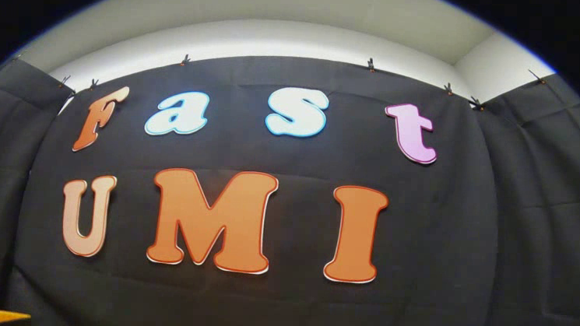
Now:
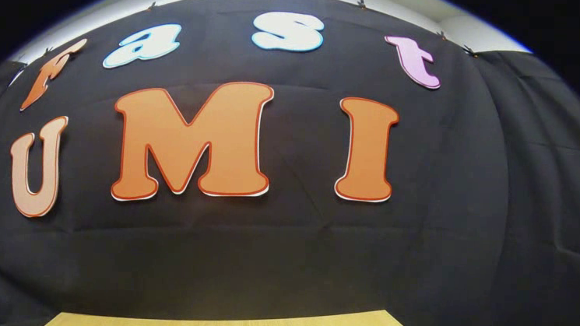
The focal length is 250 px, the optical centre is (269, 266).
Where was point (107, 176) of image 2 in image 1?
[144, 238]
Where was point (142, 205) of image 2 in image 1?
[169, 268]
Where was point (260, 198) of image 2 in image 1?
[261, 276]
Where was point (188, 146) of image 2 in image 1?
[209, 227]
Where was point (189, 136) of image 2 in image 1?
[210, 218]
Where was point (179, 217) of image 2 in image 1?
[197, 281]
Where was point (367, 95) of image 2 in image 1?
[359, 181]
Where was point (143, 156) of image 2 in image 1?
[174, 229]
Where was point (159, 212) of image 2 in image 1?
[182, 275]
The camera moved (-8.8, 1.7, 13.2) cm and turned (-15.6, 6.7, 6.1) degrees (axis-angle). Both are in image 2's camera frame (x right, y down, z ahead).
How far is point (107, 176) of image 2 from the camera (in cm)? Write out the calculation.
In image 1: (144, 238)
Lens distortion: too large to triangulate
Depth by eye ≈ 44.6 cm
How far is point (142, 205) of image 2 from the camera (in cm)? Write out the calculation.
In image 1: (169, 268)
Lens distortion: too large to triangulate
Depth by eye ≈ 49.4 cm
